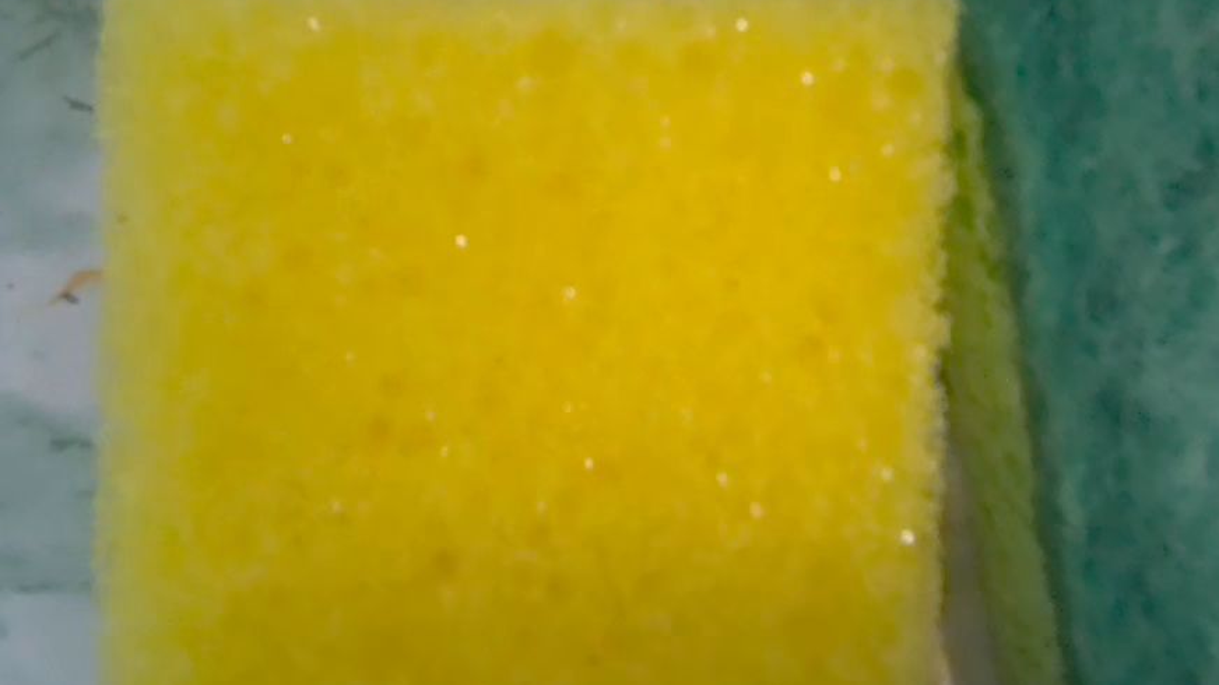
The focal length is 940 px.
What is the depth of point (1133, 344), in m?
0.076
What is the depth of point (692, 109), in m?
0.073
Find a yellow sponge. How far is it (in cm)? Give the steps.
Location: (519, 459)
Edge pixels: (101, 582), (941, 585)
Size in the image = √((941 − 101)² + (585 − 582)²) = 840 px
True size ≈ 6.9 cm
Distance from the camera = focal length × true size ÷ size in the image = 940 × 6.9 ÷ 840 = 7.7 cm
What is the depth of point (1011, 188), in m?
0.076
